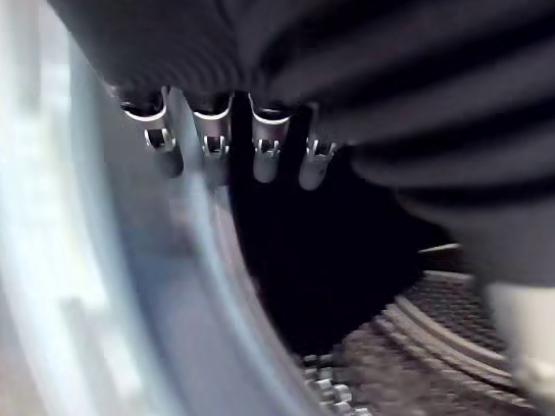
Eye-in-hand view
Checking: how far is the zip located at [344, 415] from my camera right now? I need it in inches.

4.4 inches from the camera.

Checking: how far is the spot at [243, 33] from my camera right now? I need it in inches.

2.5 inches from the camera.

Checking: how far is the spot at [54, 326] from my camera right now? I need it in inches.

4.2 inches from the camera.

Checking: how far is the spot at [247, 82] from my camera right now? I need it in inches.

3.1 inches from the camera.

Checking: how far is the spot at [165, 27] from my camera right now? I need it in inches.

2.6 inches from the camera.

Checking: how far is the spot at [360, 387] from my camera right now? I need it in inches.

4.5 inches from the camera.

